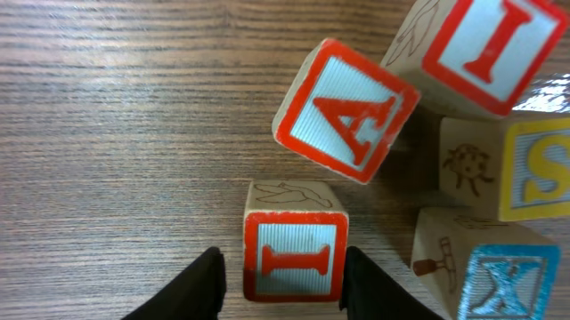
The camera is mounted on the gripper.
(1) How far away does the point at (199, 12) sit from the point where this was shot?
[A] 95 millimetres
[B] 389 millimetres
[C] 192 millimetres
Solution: [A] 95 millimetres
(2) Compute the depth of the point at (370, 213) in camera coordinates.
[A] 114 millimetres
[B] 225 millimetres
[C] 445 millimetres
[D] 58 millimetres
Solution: [A] 114 millimetres
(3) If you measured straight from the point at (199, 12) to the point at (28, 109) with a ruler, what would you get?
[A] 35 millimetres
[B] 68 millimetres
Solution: [B] 68 millimetres
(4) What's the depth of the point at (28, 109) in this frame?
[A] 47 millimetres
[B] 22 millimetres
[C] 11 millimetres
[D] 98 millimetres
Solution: [D] 98 millimetres
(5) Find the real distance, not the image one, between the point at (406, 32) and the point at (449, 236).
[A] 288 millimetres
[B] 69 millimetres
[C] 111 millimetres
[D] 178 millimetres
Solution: [B] 69 millimetres
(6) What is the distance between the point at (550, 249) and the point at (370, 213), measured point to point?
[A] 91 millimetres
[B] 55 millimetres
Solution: [B] 55 millimetres
